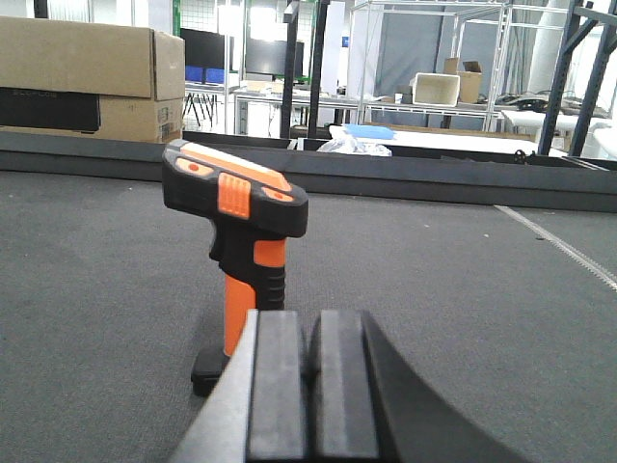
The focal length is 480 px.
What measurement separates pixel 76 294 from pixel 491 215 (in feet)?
2.326

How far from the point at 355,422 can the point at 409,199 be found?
3.001ft

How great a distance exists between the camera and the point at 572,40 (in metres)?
1.861

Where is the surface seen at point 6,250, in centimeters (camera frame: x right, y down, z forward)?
(-37.5, 4.0, 59.1)

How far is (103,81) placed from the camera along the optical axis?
94.1 centimetres

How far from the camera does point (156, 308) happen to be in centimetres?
48.1

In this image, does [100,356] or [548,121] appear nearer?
[100,356]

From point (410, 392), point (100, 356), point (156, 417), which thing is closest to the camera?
point (410, 392)

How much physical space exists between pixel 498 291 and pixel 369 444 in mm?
547

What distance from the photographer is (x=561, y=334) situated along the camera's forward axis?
1.599 feet

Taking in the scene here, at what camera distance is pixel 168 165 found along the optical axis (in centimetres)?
30.3

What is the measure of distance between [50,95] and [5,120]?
0.107 metres

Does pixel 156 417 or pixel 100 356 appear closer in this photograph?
pixel 156 417

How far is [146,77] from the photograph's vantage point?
0.943 m

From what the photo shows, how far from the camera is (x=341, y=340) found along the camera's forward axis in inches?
4.04

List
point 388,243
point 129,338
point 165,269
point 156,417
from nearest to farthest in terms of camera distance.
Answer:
point 156,417
point 129,338
point 165,269
point 388,243

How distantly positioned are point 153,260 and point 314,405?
1.786 ft

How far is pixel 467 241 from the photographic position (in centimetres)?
74.7

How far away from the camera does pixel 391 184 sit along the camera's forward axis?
968 mm

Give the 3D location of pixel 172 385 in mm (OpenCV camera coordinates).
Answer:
(-106, 129, 368)

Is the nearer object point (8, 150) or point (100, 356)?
point (100, 356)

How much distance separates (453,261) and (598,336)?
204mm

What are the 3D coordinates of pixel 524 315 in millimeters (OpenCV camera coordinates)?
(233, 106, 519)
